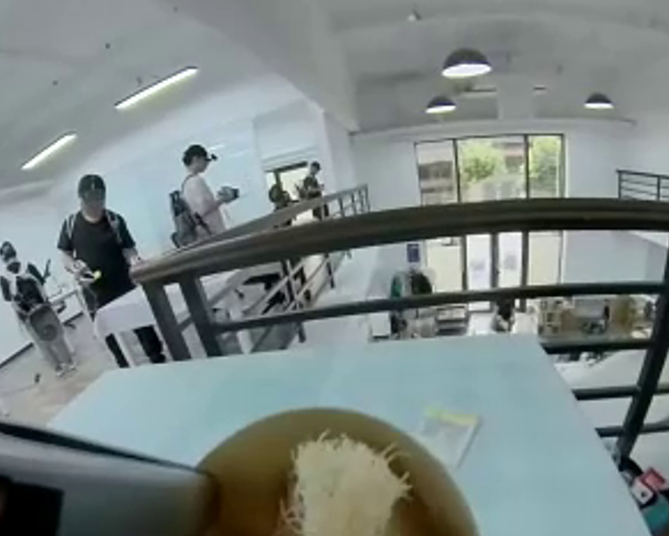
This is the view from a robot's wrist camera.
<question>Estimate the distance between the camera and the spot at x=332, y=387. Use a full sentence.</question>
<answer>The spot at x=332, y=387 lies at roughly 2 ft from the camera.</answer>
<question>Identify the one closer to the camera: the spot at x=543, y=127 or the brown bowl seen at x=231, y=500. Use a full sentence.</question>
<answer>Of the brown bowl seen at x=231, y=500 and the spot at x=543, y=127, the one nearer the lens is the brown bowl seen at x=231, y=500.</answer>
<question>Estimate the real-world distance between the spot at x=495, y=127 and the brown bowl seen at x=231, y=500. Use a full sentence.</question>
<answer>Measured point to point, the spot at x=495, y=127 and the brown bowl seen at x=231, y=500 are 23 ft apart.</answer>
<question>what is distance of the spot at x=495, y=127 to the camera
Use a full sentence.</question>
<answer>Measured from the camera, the spot at x=495, y=127 is 19 ft away.</answer>
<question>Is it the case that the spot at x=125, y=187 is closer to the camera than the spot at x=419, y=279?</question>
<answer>Yes.</answer>
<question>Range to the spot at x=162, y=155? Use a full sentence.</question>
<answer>The camera is separated from the spot at x=162, y=155 by 16 ft.</answer>
